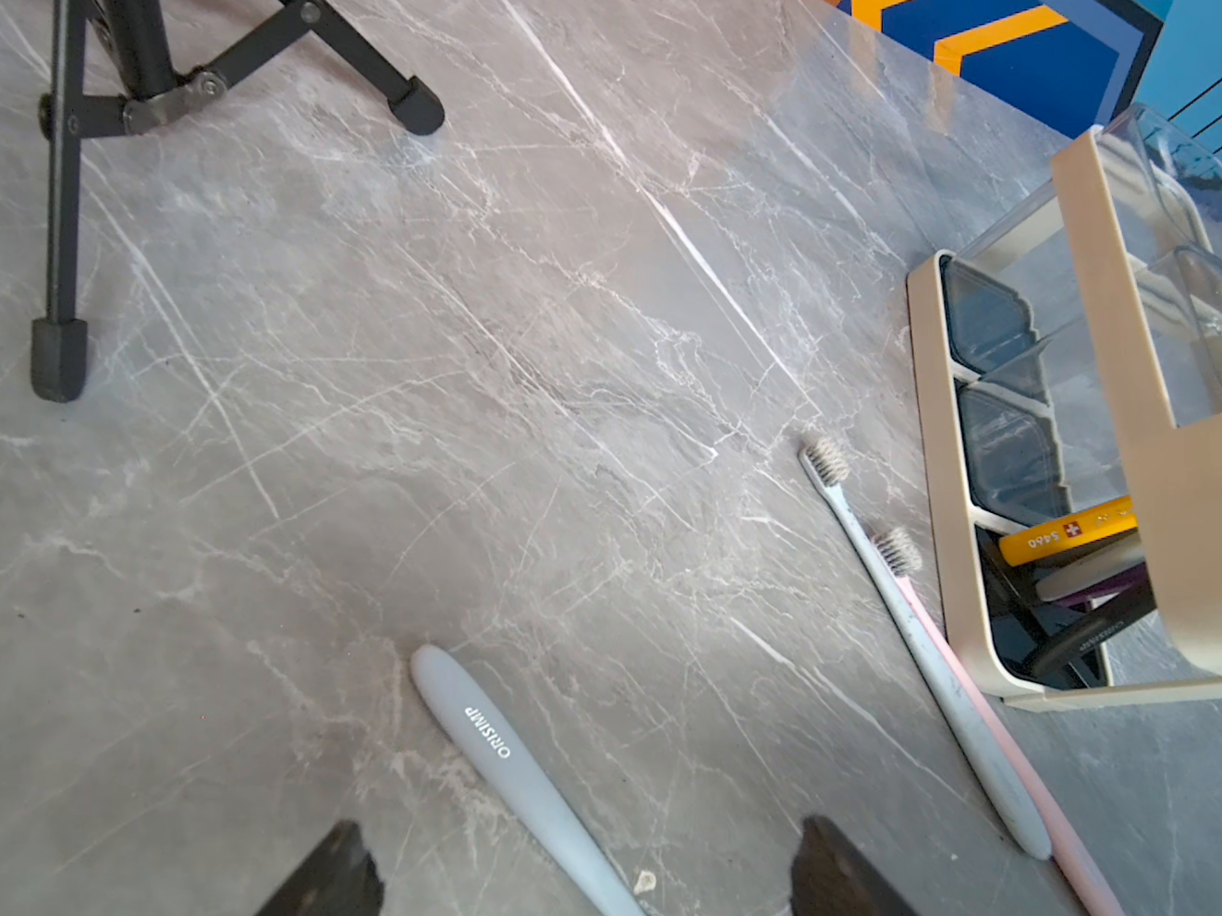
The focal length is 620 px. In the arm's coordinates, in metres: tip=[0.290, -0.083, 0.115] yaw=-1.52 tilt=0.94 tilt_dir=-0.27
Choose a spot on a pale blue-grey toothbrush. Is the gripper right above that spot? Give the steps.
Pale blue-grey toothbrush: at (516, 773)
Spot straight below the gripper: (450, 819)
Offset right in the image ≈ 0.020 m
Offset up in the image ≈ 0.011 m
Image right, in the arm's axes = (cos(yaw), sin(yaw)) = (cos(-1.52), sin(-1.52)) = (0.051, -0.999)
Image up, in the arm's axes = (-sin(yaw), cos(yaw)) = (0.999, 0.051)
Move = offset right × image right + offset up × image up = 0.020 × (0.051, -0.999) + 0.011 × (0.999, 0.051) = (0.012, -0.019) m
New position = tip + move = (0.290, -0.083) + (0.012, -0.019) = (0.302, -0.102) m
Length of the move = √(0.012² + (-0.019)²) = 0.022 m
Lined up (within 0.02 m)? 0.022 ≥ 0.02, so no
